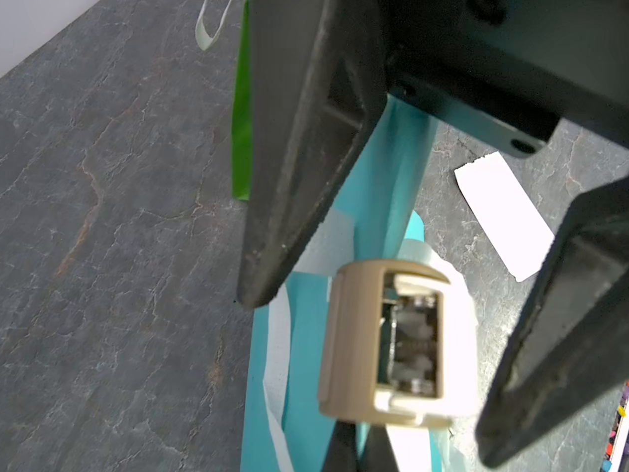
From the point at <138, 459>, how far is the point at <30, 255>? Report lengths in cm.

approx. 20.0cm

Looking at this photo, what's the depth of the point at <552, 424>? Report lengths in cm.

approx. 5.8cm

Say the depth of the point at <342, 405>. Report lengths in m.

approx. 0.073m

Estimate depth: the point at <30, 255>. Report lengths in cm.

approx. 33.9cm

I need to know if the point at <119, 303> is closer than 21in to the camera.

yes

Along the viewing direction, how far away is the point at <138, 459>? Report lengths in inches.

approx. 11.3in

